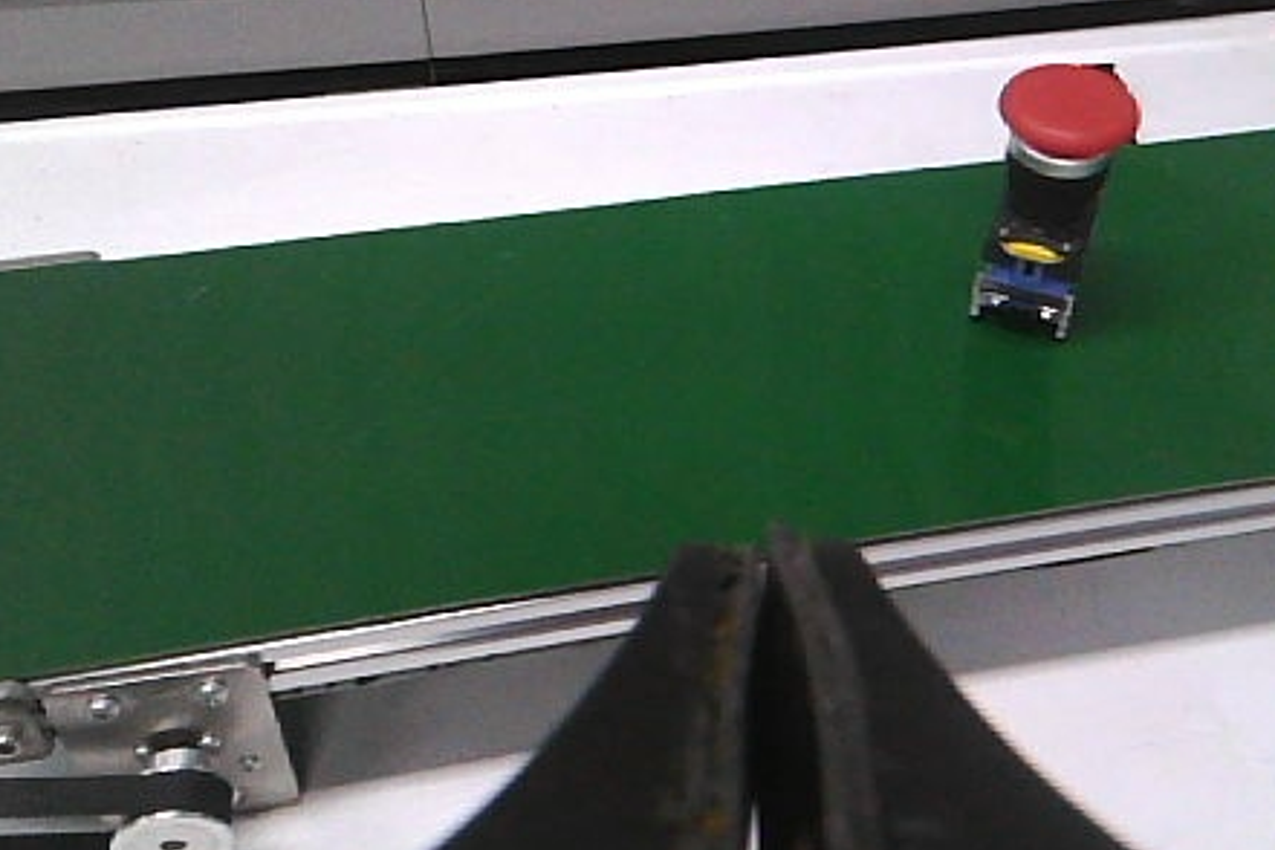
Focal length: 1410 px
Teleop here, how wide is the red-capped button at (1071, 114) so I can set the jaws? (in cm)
3.5

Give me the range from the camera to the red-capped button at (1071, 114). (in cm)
36.9

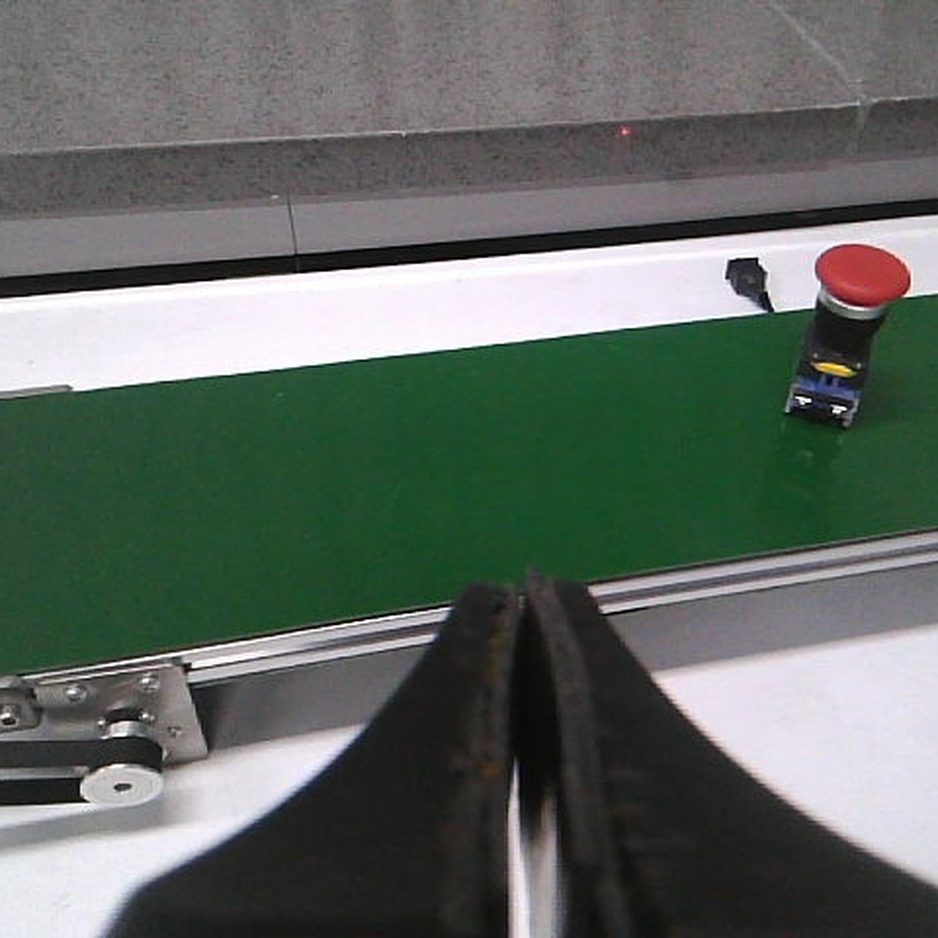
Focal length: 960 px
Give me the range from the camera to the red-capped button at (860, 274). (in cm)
39.1

